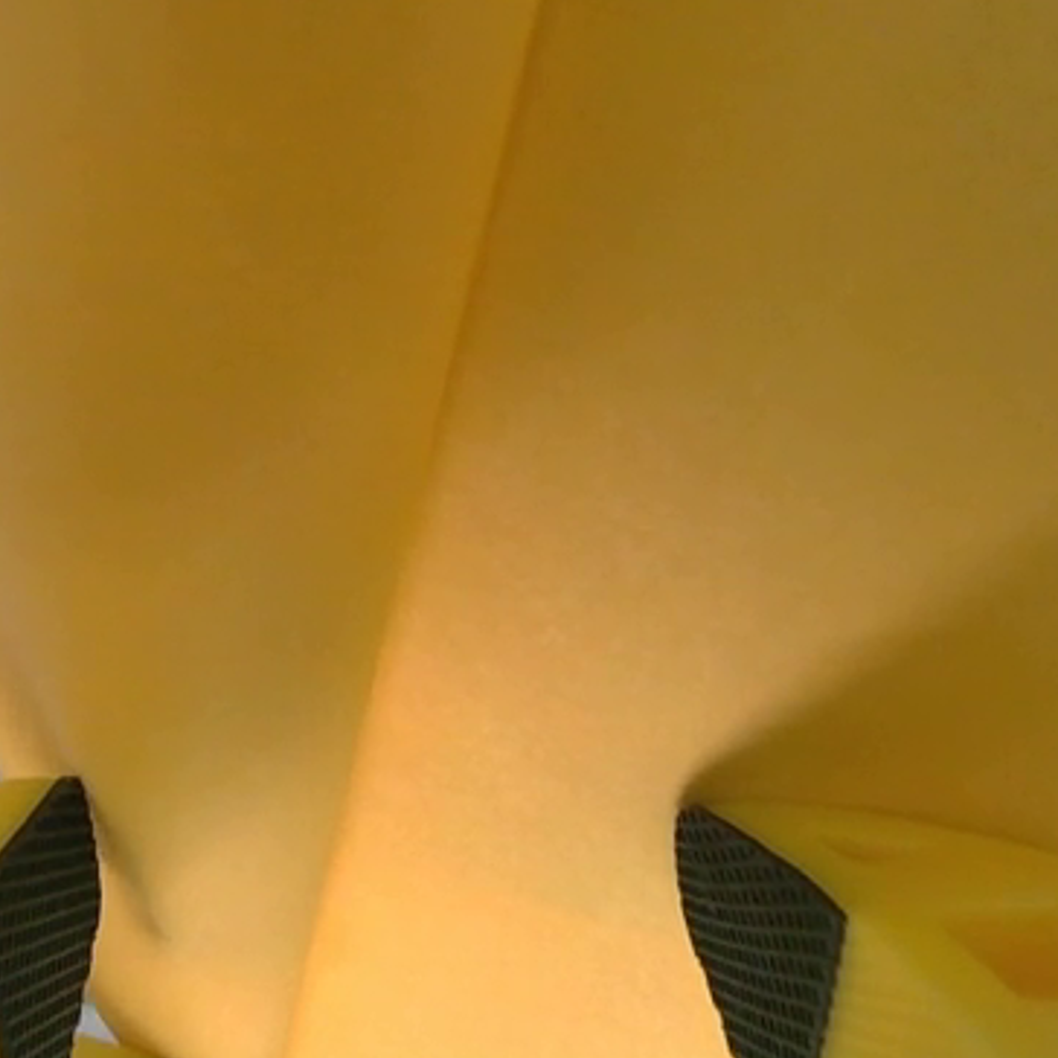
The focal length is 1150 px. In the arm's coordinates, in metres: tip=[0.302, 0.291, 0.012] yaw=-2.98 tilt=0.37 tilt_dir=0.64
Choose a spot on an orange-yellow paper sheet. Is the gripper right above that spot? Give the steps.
Orange-yellow paper sheet: at (550, 268)
Where the gripper would land: (416, 796)
Gap right in the picture: about 0.007 m
Gap up in the picture: about 0.051 m
Picture right, in the arm's axes = (cos(yaw), sin(yaw)) = (cos(-2.98), sin(-2.98)) = (-0.987, -0.161)
Picture up, in the arm's axes = (-sin(yaw), cos(yaw)) = (0.161, -0.987)
Move = gap right * picture right + gap up * picture up = 0.007 * (-0.987, -0.161) + 0.051 * (0.161, -0.987) = (0.001, -0.051) m
Goal = tip + move = (0.302, 0.291) + (0.001, -0.051) = (0.303, 0.240) m
Distance to move = sqrt(0.001^2 + (-0.051)^2) = 0.051 m
Lined up (within 0.02 m)? 0.051 >= 0.02, so no
